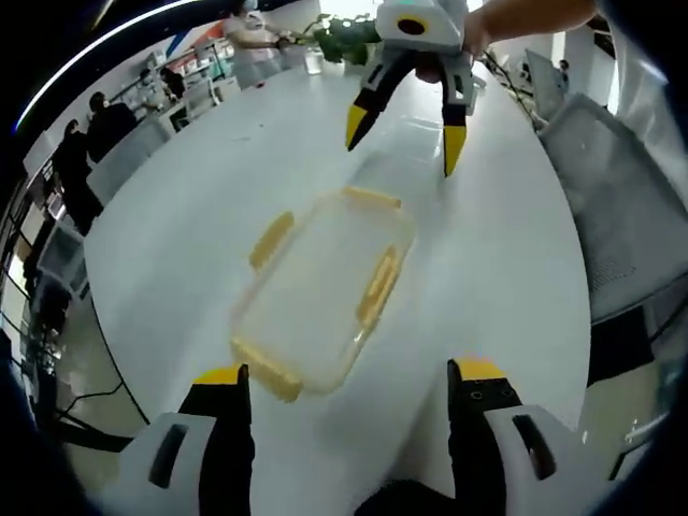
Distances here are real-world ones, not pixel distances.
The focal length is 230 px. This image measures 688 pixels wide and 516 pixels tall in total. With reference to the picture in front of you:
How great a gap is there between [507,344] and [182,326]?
0.300 metres

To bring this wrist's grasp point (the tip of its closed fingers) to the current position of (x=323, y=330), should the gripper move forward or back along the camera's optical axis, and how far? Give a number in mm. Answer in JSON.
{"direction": "forward", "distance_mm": 44}

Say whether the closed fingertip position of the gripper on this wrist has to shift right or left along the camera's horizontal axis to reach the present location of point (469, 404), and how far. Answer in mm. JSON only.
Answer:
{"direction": "right", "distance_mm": 47}

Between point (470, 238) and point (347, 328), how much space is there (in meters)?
0.142

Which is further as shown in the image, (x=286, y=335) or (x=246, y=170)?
(x=246, y=170)

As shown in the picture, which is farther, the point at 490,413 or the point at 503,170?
the point at 503,170

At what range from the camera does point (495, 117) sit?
365 millimetres

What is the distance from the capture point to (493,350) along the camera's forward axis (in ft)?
0.461

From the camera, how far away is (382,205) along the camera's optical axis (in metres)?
0.227

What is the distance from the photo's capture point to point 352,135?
0.687 feet

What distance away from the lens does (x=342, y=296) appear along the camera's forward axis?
0.182 metres

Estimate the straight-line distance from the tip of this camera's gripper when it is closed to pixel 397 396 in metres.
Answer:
0.058

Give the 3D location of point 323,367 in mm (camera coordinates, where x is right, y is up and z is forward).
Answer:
(-19, -78, 153)

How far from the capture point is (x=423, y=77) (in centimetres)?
19.8

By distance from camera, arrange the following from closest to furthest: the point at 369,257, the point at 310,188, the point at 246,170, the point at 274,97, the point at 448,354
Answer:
1. the point at 448,354
2. the point at 369,257
3. the point at 310,188
4. the point at 246,170
5. the point at 274,97

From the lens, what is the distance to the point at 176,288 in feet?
0.678

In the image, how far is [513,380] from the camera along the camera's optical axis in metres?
0.124

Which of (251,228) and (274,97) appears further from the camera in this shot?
(274,97)

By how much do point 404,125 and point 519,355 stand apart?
373 mm

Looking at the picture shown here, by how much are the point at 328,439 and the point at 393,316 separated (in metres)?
0.105

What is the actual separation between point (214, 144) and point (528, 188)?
0.622 m

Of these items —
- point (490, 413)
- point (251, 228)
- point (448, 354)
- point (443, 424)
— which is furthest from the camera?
point (251, 228)

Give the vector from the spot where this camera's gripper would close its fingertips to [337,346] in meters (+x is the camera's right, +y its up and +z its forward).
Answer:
(-0.007, -0.014, 0.036)

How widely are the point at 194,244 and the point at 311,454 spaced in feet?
0.861

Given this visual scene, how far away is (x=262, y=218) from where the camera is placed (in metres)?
0.245

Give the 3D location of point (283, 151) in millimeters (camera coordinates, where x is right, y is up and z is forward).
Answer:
(-107, 175, 329)

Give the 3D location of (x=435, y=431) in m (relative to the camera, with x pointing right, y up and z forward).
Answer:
(0.059, -0.119, 0.116)
